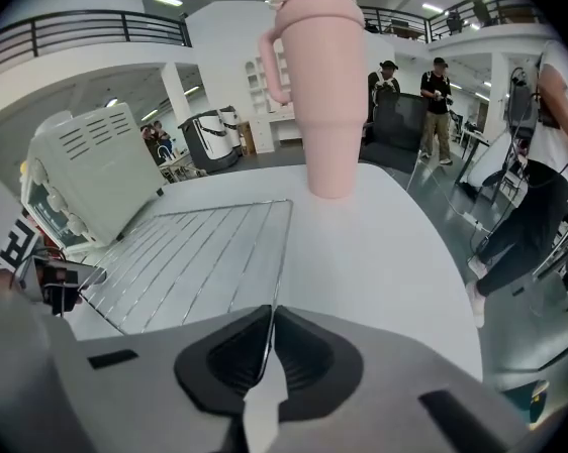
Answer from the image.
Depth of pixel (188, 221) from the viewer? Approx. 9.1 in
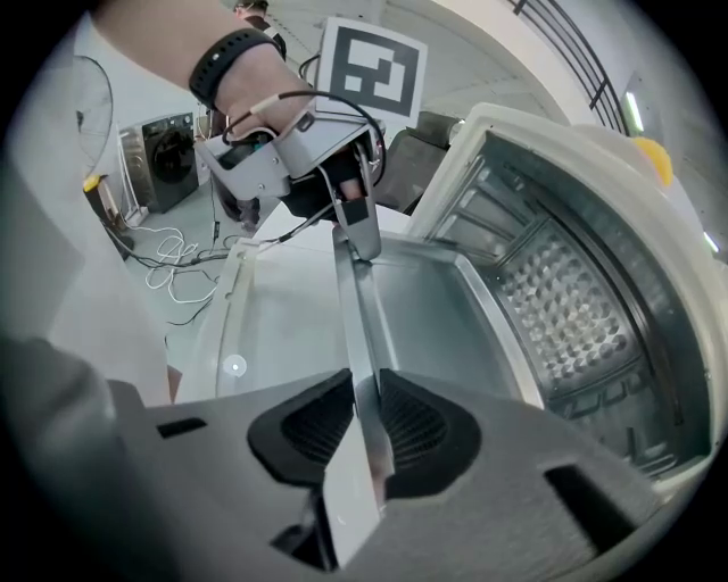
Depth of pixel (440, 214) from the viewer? Approx. 7.8 in
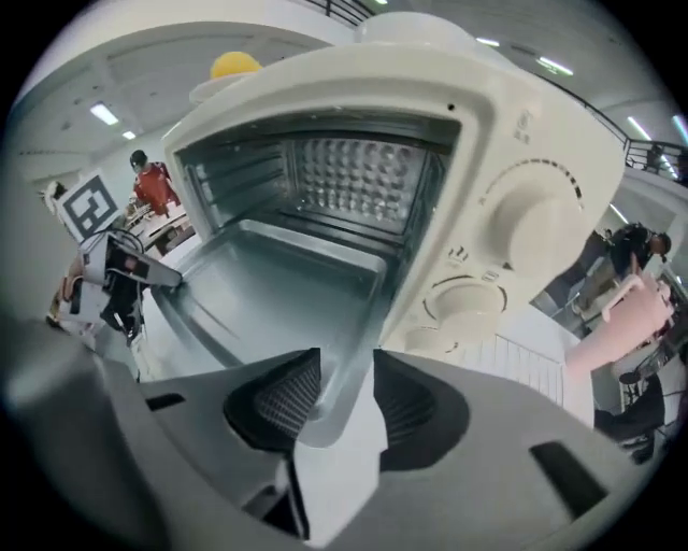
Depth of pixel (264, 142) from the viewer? Approx. 9.9 in
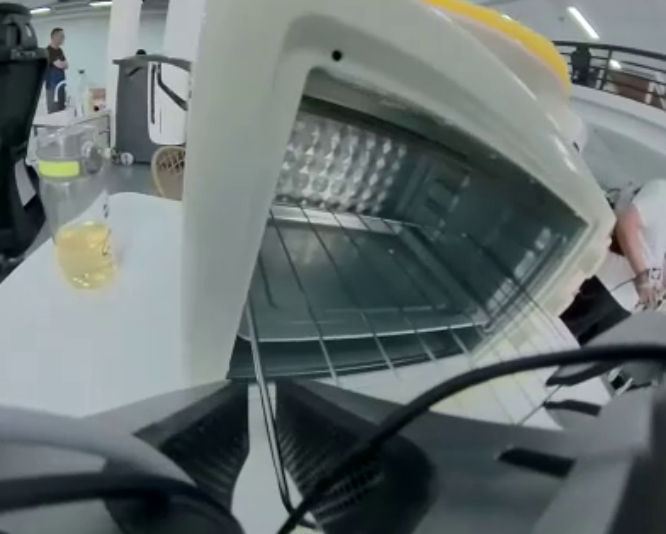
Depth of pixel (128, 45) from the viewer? Approx. 57.9 in
